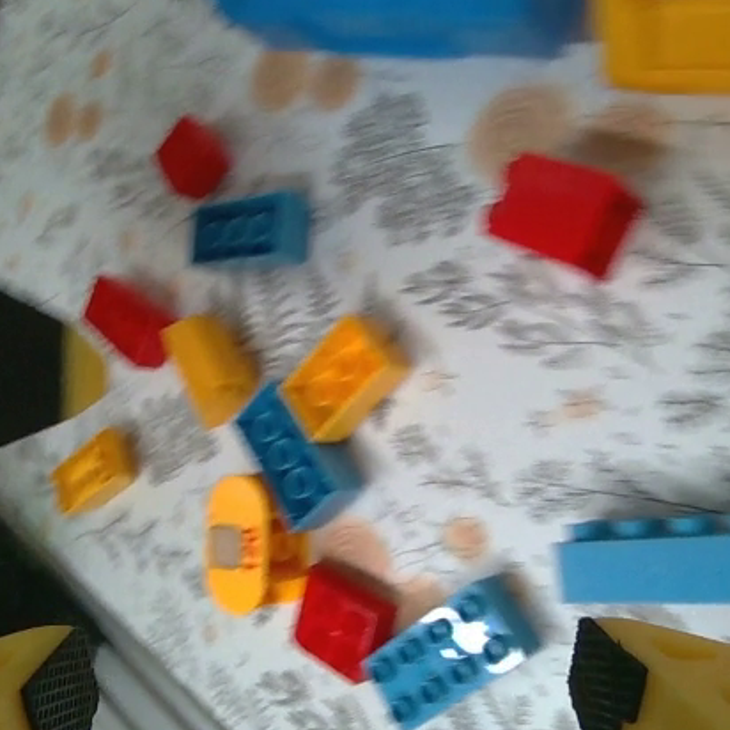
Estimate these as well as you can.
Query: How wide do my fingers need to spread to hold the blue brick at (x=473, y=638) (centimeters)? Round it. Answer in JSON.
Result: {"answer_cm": 3}
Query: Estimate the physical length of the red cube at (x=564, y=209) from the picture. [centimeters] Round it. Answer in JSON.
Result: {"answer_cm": 4}
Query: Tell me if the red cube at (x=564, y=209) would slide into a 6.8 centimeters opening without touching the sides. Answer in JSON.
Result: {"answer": true}
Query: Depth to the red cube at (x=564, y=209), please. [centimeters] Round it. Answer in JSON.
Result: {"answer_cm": 23}
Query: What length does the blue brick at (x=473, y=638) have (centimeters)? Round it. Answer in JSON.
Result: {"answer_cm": 6}
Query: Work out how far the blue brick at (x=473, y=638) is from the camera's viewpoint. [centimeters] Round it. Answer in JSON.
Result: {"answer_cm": 25}
